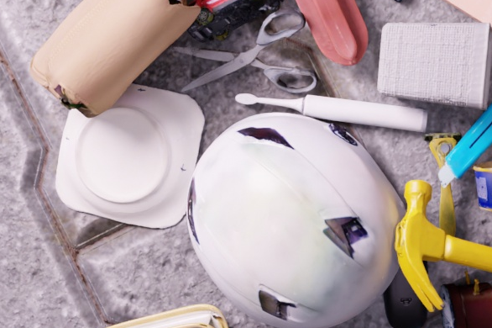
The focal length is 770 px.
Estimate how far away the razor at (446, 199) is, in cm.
87.7
